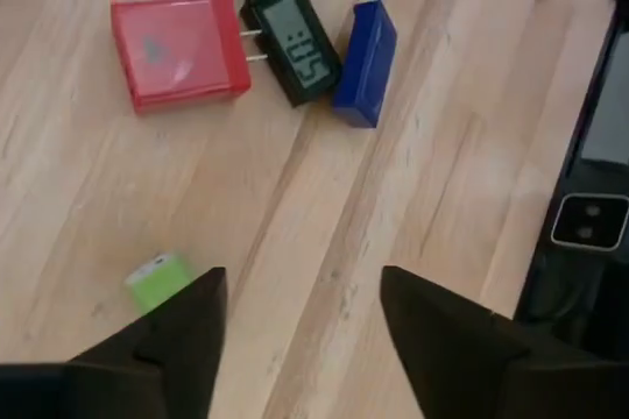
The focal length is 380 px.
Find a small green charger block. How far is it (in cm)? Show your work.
Position in the image: (162, 277)
Edge pixels: (133, 297), (183, 263)
Apparent size = sqrt((183 - 133)**2 + (297 - 263)**2) = 60 px
Real size ~ 2.6 cm
Distance = focal length * real size / apparent size = 380 * 2.6 / 60 = 16.5 cm
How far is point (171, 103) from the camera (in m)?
0.18
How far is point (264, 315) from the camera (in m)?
0.22
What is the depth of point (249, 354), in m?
0.21
